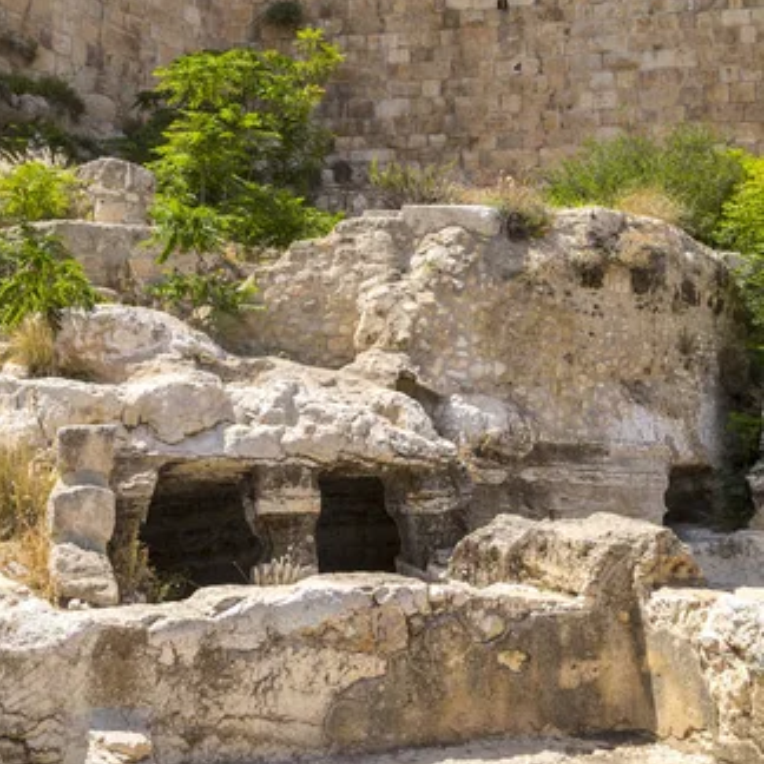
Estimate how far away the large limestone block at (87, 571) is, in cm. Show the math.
Endpoints: (48, 576), (115, 576)
Physical size ≈ 26.9 cm
Size in the image = 115 − 48 = 67 px
Focal length ≈ 1090 px
Depth = focal length × physical size ÷ size in the image = 1090 × 26.9 ÷ 67 = 437.6 cm
